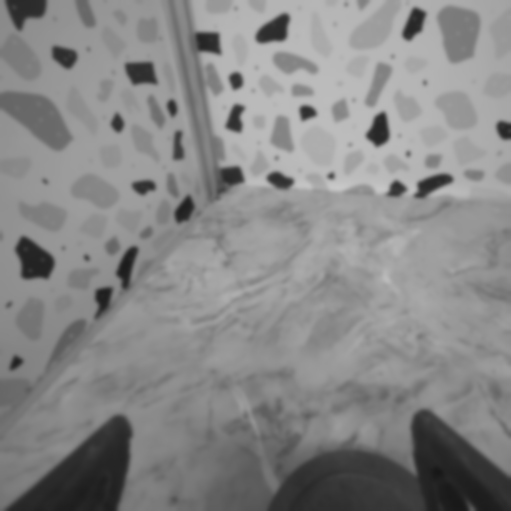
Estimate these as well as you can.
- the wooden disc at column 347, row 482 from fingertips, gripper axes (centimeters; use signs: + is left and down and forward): -4.4, 8.8, 3.1
